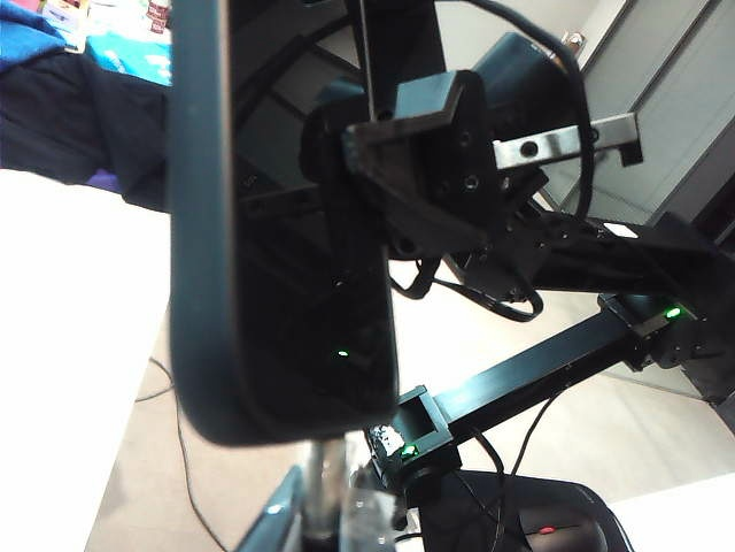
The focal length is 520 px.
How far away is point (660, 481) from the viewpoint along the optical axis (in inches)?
89.33

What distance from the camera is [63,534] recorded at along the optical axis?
401 mm

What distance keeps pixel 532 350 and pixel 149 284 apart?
465 mm

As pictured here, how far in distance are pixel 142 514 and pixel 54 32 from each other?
3.378 ft

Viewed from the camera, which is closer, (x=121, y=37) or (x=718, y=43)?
(x=121, y=37)

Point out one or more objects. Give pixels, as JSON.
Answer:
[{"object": "phone", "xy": [288, 230]}]

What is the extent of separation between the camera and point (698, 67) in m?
3.276

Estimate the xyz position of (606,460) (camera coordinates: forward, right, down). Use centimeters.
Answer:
(222.1, 97.3, 77.6)

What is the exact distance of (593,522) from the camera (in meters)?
0.648

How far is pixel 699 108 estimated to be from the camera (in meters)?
3.293

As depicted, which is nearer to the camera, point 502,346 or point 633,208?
point 502,346

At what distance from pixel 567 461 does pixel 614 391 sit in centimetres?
81.9

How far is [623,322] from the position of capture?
52.2 centimetres

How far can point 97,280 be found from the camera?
2.052 feet

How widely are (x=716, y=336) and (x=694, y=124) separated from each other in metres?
3.438

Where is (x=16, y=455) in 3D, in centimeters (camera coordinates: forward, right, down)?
(43.1, -29.8, 14.7)

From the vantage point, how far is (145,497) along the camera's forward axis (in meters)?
1.265

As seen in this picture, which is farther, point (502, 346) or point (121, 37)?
point (502, 346)
